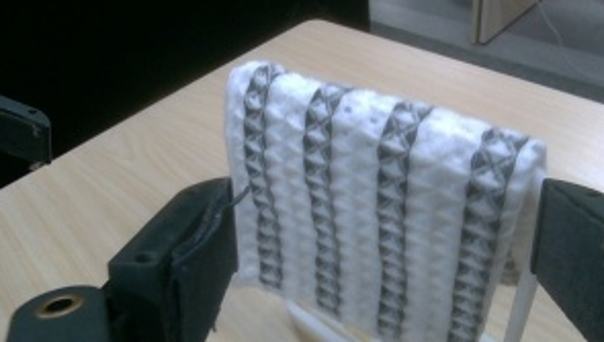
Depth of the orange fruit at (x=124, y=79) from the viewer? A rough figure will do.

I can't see the orange fruit here.

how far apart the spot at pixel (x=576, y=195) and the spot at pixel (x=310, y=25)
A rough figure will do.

644 mm

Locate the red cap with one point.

I can't answer that: there isn't a red cap in the photo.

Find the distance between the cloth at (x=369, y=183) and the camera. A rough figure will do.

175 mm

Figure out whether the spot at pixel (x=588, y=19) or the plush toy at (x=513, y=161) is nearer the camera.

The camera can't see the plush toy from here.

